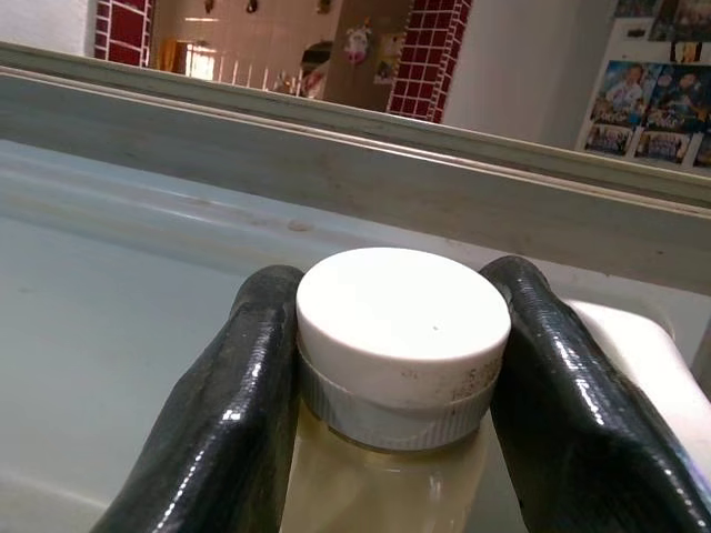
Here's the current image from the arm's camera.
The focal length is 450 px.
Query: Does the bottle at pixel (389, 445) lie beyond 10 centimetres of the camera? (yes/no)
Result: No
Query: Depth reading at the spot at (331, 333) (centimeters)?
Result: Around 6.9 centimetres
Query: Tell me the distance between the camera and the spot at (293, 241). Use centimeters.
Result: Around 14.9 centimetres
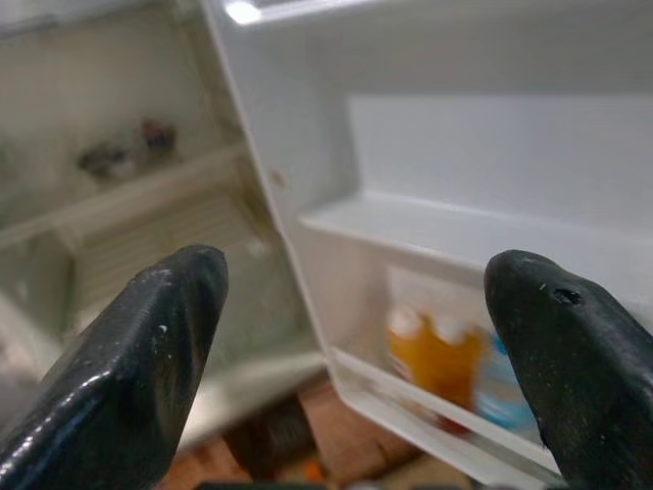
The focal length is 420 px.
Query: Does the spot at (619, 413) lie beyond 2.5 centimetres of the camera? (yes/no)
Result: Yes
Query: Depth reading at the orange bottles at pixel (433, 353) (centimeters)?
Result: Around 46.8 centimetres
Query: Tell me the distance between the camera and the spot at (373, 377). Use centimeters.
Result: Around 50.9 centimetres
